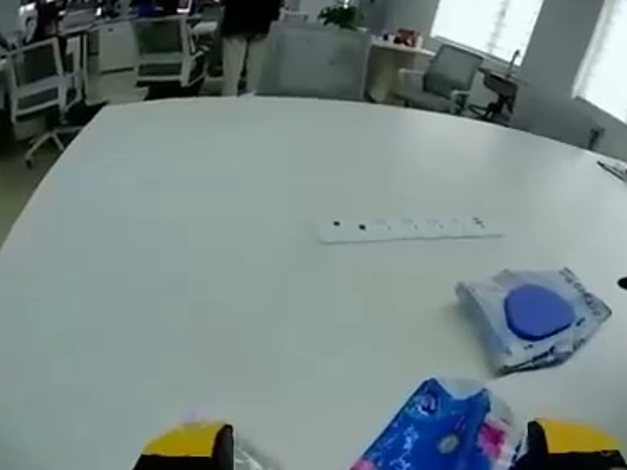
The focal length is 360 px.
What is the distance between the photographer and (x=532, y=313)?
1.109 ft

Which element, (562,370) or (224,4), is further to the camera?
(224,4)

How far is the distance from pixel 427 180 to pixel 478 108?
103.91 inches

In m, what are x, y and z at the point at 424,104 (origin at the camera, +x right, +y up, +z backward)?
(0.858, 1.081, -2.655)

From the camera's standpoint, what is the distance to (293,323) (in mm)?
321

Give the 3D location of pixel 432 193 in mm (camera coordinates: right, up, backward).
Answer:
(195, 71, -561)

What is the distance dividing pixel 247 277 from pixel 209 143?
0.35 m

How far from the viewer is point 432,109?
8.593 ft

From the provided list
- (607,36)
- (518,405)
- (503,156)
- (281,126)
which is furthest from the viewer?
(607,36)

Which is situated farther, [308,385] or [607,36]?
[607,36]

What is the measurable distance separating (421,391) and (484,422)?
61mm

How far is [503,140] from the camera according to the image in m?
0.94

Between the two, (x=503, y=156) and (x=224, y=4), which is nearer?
(x=503, y=156)

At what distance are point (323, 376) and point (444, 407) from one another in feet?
0.34

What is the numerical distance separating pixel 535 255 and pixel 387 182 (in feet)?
0.87

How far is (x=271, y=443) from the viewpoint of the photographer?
226 millimetres

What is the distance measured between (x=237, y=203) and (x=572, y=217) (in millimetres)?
647

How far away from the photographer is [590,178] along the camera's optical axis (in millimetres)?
868

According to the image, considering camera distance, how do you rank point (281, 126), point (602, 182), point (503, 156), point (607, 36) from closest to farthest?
point (281, 126)
point (503, 156)
point (602, 182)
point (607, 36)

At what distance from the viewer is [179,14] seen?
1.94 meters

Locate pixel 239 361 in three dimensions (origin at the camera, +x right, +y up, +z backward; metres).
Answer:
(-0.065, -0.104, -0.281)

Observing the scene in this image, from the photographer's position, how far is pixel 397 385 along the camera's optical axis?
0.28 metres

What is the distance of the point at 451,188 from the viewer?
58.5cm
